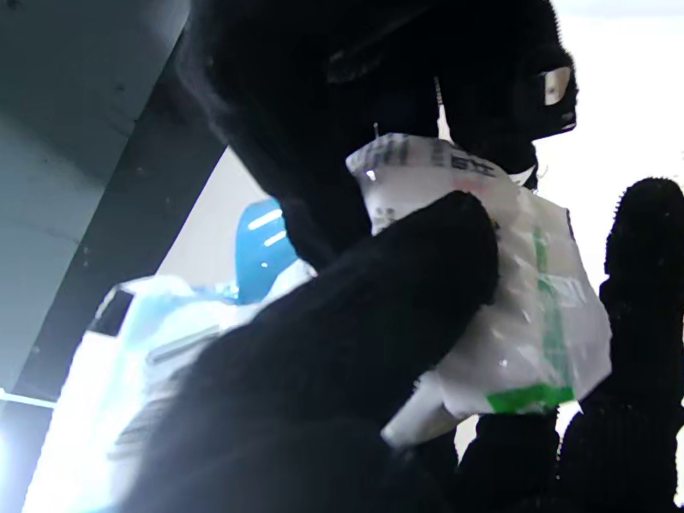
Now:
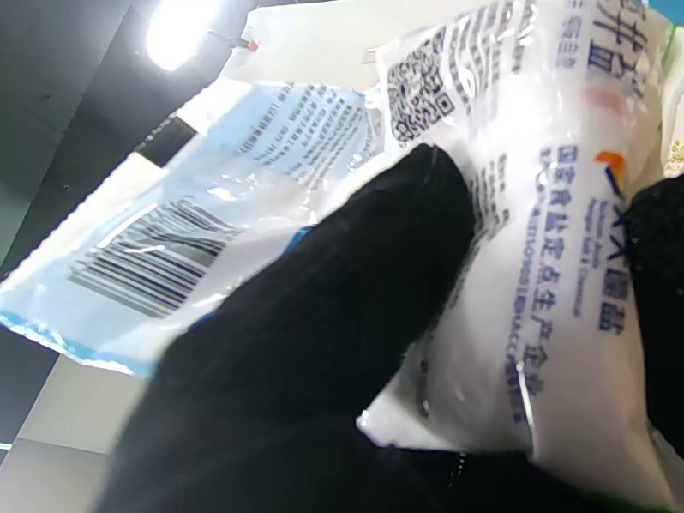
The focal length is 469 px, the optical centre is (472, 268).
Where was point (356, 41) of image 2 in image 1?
hidden
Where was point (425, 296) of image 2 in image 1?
moved
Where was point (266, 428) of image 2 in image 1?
on the gripper
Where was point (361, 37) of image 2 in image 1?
hidden
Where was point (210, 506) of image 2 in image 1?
on the gripper
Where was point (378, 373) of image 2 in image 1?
on the gripper
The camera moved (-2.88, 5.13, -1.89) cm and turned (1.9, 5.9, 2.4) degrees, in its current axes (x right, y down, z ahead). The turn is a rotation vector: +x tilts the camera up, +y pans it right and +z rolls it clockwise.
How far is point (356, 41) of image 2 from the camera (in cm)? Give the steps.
Match in image 1: hidden, so can't triangulate
Depth ≈ 115.5 cm
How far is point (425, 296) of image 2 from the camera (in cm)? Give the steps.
Match in image 1: it moved, so can't triangulate
Depth ≈ 8.2 cm
